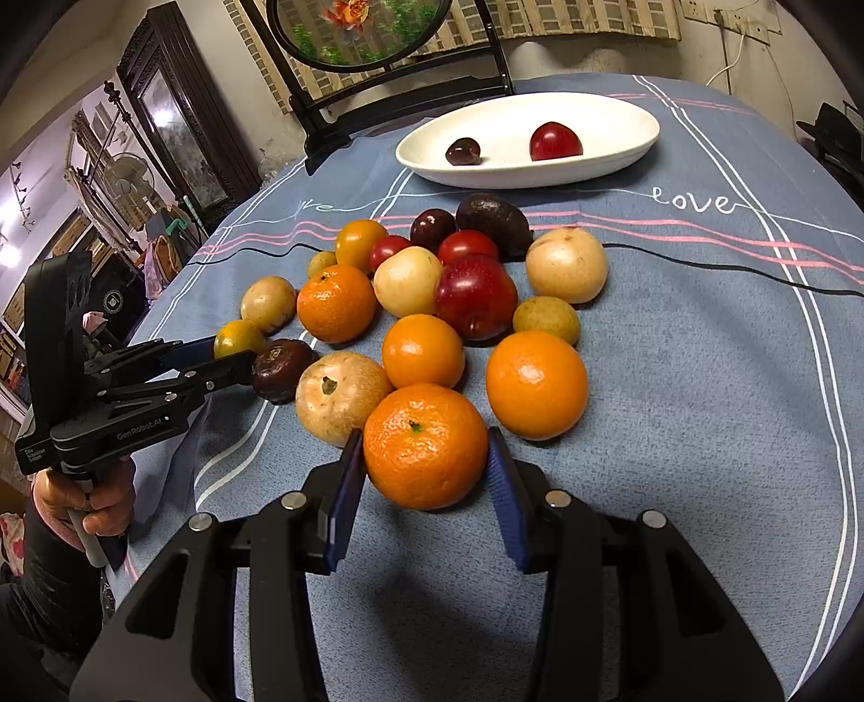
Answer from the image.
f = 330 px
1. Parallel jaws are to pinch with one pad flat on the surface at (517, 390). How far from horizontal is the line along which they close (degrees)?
About 59°
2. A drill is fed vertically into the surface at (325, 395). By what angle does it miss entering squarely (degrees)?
About 6°
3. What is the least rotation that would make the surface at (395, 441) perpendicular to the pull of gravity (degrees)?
About 8°
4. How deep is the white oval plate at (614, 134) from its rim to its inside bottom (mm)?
About 31 millimeters
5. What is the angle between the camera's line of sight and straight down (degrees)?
About 41°
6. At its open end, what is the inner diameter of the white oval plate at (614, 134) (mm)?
About 242 millimeters
